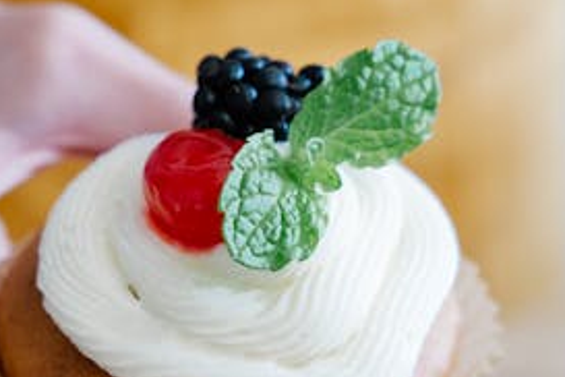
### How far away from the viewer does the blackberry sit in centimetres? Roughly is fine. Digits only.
40

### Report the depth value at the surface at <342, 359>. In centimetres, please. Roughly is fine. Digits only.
40

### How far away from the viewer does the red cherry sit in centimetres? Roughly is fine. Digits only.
40

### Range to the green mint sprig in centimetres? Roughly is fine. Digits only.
39

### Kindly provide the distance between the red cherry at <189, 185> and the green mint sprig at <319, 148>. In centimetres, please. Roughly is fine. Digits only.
2

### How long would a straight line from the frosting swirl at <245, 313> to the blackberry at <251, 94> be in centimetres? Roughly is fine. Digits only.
3

